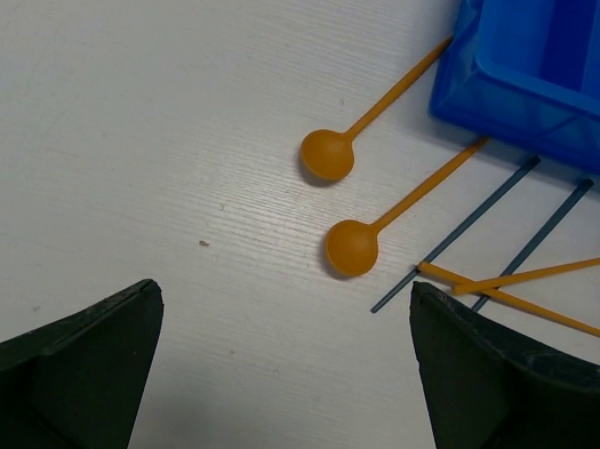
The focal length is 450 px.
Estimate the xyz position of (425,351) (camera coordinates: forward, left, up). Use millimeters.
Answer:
(128, -36, -37)

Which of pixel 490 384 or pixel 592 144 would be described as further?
pixel 592 144

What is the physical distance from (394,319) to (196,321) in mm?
146

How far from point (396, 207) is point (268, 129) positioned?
114 mm

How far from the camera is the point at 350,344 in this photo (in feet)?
1.071

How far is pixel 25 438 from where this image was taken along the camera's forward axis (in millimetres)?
76

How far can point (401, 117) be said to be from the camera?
35.9 cm

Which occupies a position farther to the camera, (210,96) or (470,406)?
(210,96)

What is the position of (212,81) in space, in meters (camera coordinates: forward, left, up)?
(0.343, 0.067, 0.108)

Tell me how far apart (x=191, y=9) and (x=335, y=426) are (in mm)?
331

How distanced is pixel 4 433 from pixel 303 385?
0.867ft

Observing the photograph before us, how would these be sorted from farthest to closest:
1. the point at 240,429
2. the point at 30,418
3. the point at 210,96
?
the point at 210,96, the point at 240,429, the point at 30,418

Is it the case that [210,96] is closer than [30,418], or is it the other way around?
[30,418]

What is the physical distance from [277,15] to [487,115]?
180 millimetres

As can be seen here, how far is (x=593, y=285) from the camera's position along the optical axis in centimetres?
36.1

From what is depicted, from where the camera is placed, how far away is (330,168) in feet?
1.074

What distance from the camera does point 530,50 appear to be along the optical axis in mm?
381

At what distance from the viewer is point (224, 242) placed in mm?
325

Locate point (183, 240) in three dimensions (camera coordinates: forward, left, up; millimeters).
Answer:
(322, 84, -12)

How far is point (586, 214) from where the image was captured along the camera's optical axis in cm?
37.0

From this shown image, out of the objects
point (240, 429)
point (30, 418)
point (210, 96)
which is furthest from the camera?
point (210, 96)

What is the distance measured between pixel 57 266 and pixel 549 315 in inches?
14.48

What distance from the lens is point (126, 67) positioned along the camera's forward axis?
336 mm
